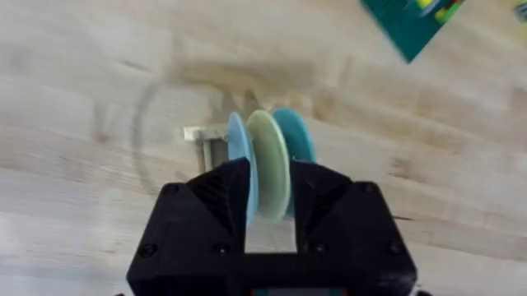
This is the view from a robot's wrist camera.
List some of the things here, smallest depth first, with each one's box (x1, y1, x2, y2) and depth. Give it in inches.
1. metal bracket: [184, 124, 227, 171]; 13.9 in
2. green snack packet: [361, 0, 463, 62]; 15.7 in

